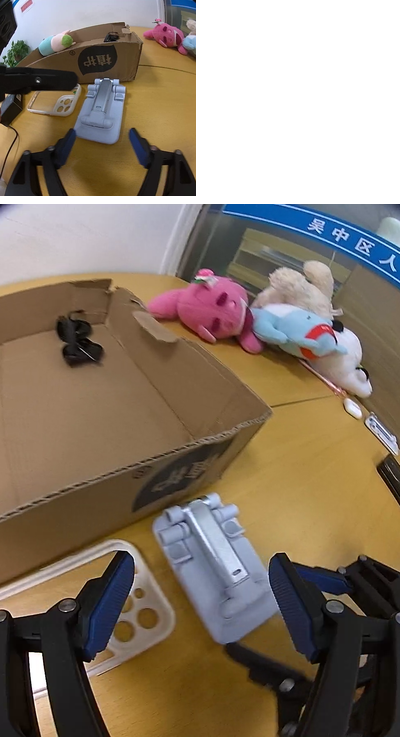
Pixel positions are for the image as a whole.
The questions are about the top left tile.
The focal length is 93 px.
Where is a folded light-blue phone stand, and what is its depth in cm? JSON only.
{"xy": [101, 110], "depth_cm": 12.8}
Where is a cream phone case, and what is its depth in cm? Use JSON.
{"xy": [56, 102], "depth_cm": 17.9}
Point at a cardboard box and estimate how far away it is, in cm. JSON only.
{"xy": [114, 60], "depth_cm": 13.8}
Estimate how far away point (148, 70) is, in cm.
19.6
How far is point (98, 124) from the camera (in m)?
0.120
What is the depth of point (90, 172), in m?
0.101
